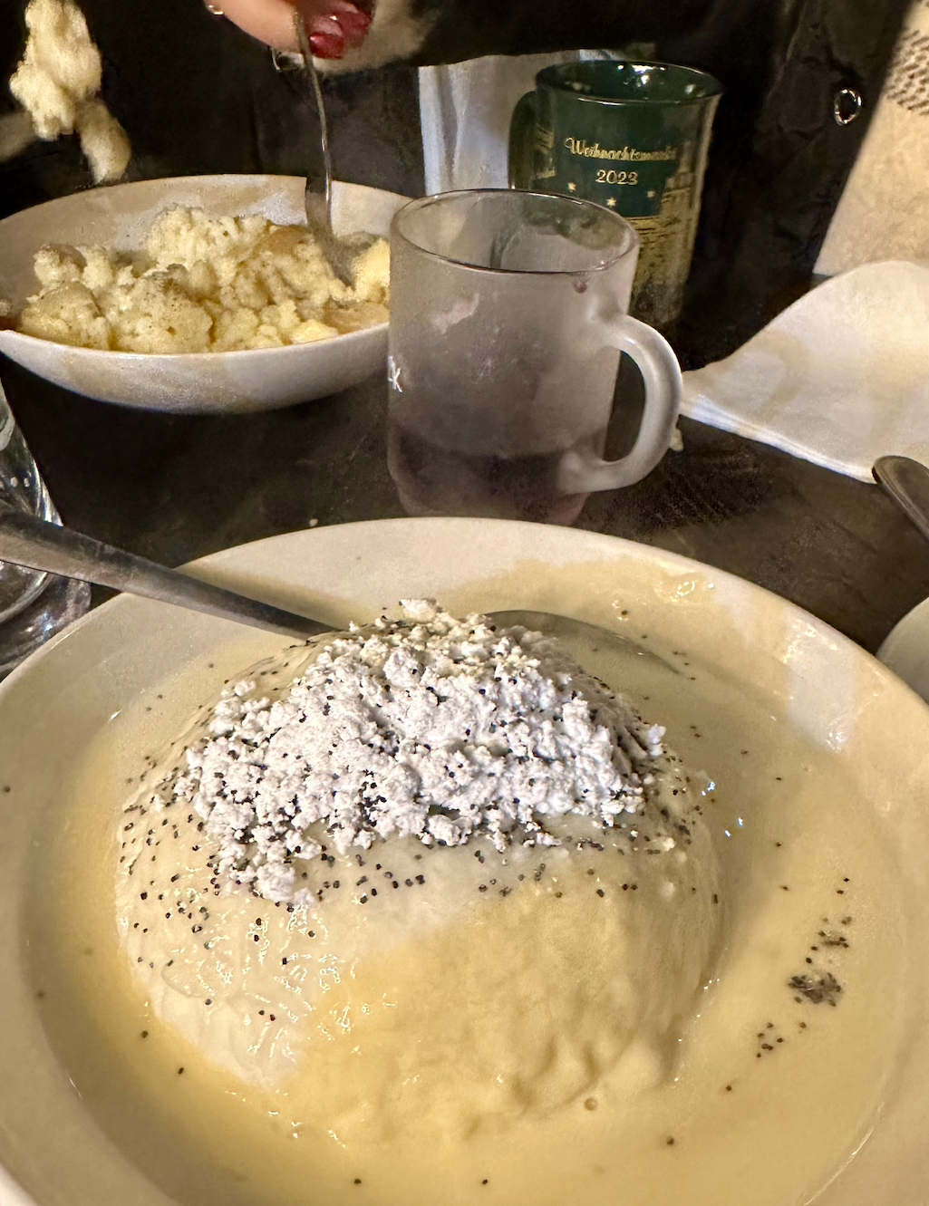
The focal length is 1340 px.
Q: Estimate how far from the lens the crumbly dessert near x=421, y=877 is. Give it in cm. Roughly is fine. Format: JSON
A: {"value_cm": 28}
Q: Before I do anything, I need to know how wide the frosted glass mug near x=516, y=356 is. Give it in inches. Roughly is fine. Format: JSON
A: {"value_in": 4}
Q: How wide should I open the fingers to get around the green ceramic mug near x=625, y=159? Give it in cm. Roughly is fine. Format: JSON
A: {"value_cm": 9}
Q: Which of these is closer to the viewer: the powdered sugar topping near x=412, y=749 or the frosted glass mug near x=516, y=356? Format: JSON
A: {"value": "powdered sugar topping"}
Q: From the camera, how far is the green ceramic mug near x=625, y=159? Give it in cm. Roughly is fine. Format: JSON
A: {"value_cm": 45}
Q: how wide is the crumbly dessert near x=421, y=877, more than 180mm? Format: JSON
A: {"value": false}
